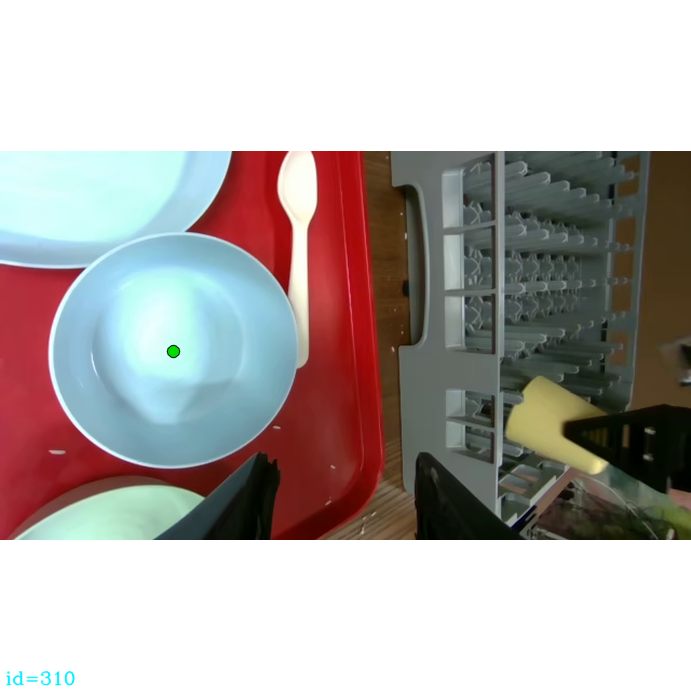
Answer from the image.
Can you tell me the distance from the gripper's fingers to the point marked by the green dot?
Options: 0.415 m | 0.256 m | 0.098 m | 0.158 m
0.158 m
